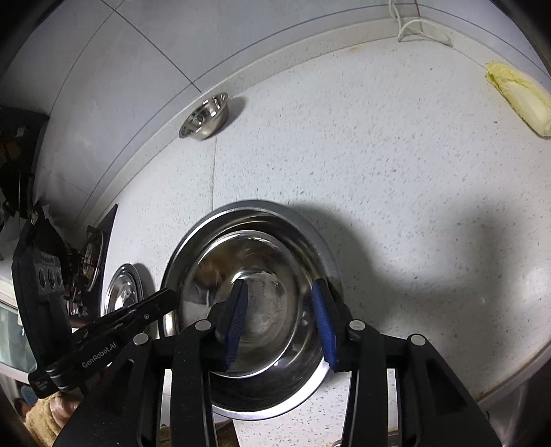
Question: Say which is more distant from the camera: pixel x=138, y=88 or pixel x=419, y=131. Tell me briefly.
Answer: pixel x=138, y=88

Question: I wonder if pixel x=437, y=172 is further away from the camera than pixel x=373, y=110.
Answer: No.

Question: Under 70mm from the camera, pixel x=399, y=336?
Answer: No.

